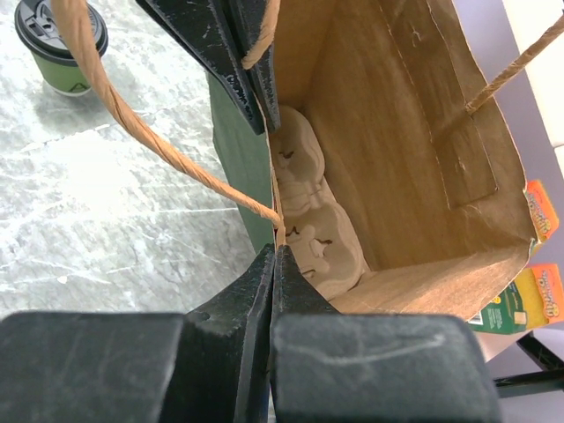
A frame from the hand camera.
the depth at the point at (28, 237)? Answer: Approx. 0.429 m
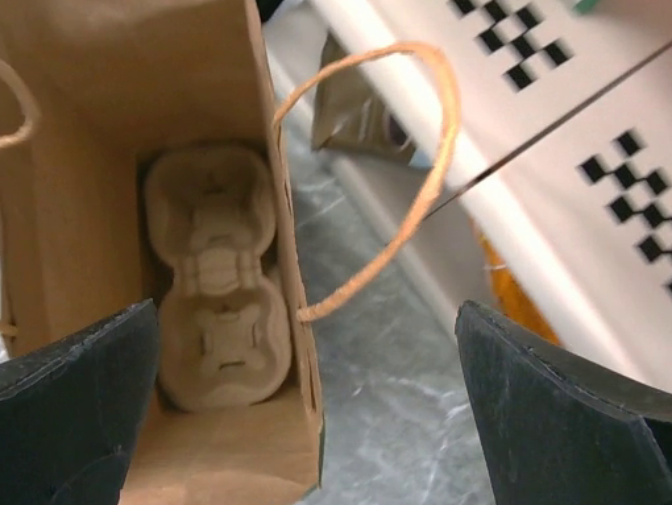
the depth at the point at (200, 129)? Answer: Approx. 0.391 m
